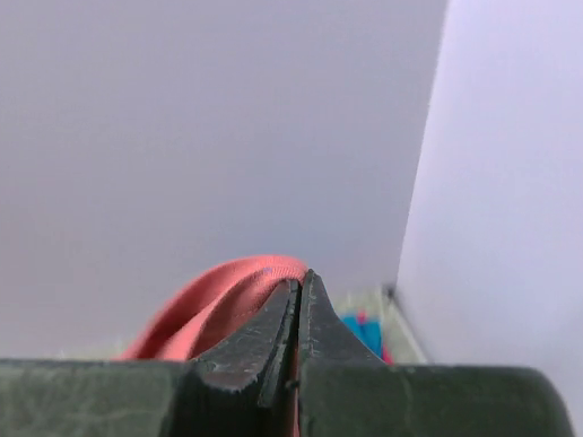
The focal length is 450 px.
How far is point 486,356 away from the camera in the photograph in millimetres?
596

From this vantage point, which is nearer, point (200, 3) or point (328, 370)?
point (328, 370)

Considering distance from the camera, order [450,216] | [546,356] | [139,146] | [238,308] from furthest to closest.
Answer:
1. [450,216]
2. [139,146]
3. [546,356]
4. [238,308]

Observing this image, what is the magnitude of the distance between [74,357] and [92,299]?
130mm

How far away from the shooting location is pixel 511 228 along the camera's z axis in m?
0.508

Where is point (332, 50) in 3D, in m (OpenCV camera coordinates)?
(0.053, -0.216, 0.571)

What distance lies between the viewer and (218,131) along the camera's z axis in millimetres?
596

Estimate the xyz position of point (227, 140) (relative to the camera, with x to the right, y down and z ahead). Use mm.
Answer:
(-85, -105, 607)

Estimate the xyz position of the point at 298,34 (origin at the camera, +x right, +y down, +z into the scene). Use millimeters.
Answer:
(9, -226, 549)

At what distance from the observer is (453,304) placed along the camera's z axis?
662 mm

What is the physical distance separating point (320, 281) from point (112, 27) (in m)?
0.474

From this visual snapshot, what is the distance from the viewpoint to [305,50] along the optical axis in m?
0.563

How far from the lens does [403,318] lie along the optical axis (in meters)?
0.837

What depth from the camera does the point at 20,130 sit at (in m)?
0.535

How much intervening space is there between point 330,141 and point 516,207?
272mm

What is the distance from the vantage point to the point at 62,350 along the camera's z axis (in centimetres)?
74.8

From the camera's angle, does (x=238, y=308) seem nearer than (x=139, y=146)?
Yes

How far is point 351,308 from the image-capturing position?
0.830 m

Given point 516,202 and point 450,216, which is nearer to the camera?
point 516,202

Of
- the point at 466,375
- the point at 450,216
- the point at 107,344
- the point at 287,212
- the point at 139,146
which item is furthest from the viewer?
the point at 107,344

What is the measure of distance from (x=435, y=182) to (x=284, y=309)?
23.50 inches

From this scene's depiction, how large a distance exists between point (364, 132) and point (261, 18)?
0.218 meters

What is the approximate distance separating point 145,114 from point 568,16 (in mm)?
468
